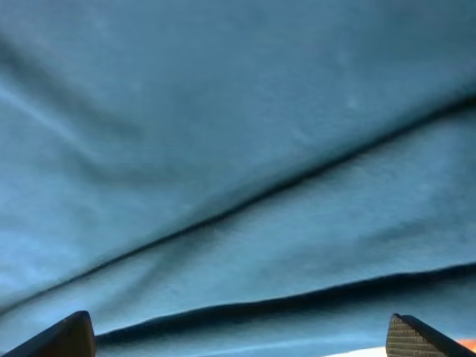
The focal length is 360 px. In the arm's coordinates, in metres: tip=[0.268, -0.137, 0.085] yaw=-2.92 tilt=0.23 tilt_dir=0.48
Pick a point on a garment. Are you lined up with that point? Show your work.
Garment: pixel (245, 175)
Spot straight below the gripper: (293, 181)
Error right in the image ≈ -0.025 m
Error up in the image ≈ -0.001 m
Image right, in the arm's axes = (cos(yaw), sin(yaw)) = (cos(-2.92), sin(-2.92)) = (-0.976, -0.220)
Image up, in the arm's axes = (-sin(yaw), cos(yaw)) = (0.220, -0.976)
Move = error right · image right + error up · image up = -0.025 · (-0.976, -0.220) + (-0.001) · (0.220, -0.976) = (0.024, 0.006) m
Goal = tip + move = (0.268, -0.137) + (0.024, 0.006) = (0.292, -0.131) m
Length of the move = √(0.024² + 0.006²) = 0.025 m
Lined up (within 0.02 m)? 0.025 ≥ 0.02, so no
